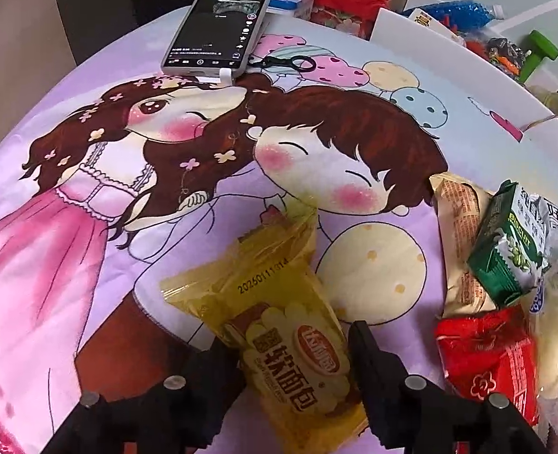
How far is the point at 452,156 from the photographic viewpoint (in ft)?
0.676

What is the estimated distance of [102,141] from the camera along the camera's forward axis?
179 millimetres

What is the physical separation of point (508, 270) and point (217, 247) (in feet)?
0.498

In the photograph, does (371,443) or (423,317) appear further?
(423,317)

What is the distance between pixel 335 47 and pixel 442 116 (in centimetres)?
13.3

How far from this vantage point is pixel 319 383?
0.307 ft

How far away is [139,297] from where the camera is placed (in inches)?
5.43

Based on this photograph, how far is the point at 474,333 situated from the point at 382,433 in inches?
3.01

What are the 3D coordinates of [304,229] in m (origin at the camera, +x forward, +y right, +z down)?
(0.119, 0.010, 0.001)

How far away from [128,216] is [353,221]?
13.3 cm

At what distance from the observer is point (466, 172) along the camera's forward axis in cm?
20.0

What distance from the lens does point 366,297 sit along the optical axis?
144mm

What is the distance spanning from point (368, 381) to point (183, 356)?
8.9 centimetres

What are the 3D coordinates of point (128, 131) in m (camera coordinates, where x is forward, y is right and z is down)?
(0.182, -0.108, -0.070)

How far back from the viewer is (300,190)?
0.555ft

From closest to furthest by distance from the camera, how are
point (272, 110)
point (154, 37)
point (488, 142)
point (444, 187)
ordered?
point (444, 187) < point (272, 110) < point (488, 142) < point (154, 37)

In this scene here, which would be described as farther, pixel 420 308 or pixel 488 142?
pixel 488 142

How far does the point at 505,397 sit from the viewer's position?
0.055 m

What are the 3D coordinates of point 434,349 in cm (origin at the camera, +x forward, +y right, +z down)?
(13.4, 8.6, 6.6)

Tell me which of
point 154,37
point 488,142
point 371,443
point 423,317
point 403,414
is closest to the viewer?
point 403,414

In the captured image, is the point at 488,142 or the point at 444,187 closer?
the point at 444,187

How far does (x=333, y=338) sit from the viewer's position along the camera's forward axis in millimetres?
99
